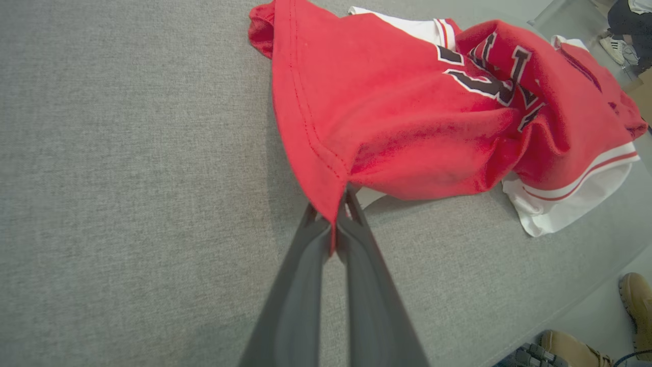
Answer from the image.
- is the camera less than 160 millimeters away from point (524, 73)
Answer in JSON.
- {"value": false}
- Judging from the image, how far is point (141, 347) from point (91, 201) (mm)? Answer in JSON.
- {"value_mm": 80}
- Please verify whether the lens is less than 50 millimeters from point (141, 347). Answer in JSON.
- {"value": false}
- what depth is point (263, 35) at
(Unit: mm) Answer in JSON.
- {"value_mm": 207}
